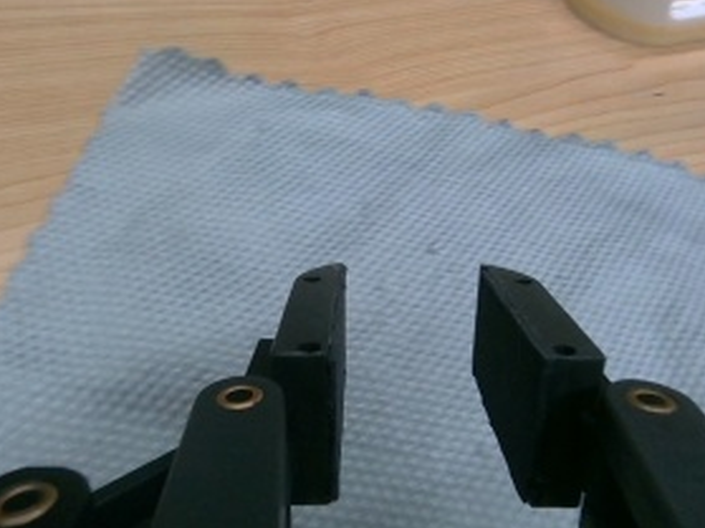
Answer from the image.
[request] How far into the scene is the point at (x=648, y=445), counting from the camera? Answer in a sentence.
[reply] The image puts the point at (x=648, y=445) at a depth of 6.0 centimeters.
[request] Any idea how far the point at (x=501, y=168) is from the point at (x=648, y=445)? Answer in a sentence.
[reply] Taking depth into account, the point at (x=501, y=168) and the point at (x=648, y=445) are 14.7 centimeters apart.
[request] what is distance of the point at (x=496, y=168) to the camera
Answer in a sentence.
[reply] The z-distance from the camera to the point at (x=496, y=168) is 19.5 centimeters.
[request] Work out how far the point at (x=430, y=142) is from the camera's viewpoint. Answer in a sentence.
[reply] The point at (x=430, y=142) lies at roughly 19.8 centimeters from the camera.
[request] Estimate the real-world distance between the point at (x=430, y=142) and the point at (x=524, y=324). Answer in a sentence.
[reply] The straight-line distance between the point at (x=430, y=142) and the point at (x=524, y=324) is 12.7 centimeters.
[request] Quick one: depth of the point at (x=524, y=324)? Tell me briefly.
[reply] The depth at the point at (x=524, y=324) is 8.3 centimeters.
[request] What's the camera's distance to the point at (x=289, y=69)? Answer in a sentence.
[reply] From where the picture was taken, the point at (x=289, y=69) is about 21.5 centimeters away.
